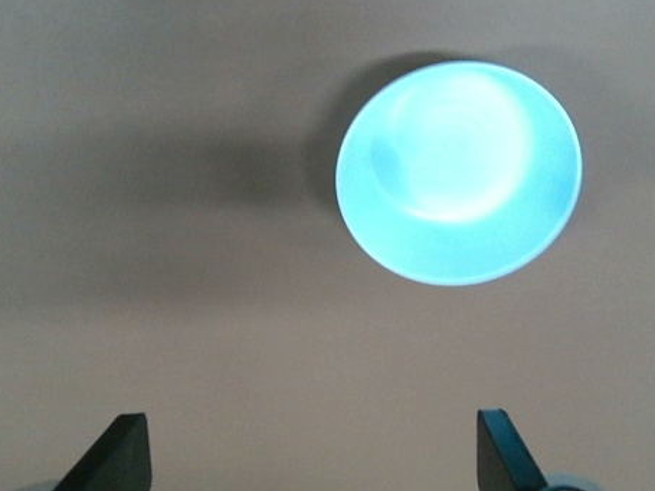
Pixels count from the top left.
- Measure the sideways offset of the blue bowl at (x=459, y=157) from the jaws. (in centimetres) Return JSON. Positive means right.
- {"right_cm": 7.3}
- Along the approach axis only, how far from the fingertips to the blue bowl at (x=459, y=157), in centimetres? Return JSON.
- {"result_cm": 15.3}
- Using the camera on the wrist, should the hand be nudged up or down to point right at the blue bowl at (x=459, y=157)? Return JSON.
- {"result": "up"}
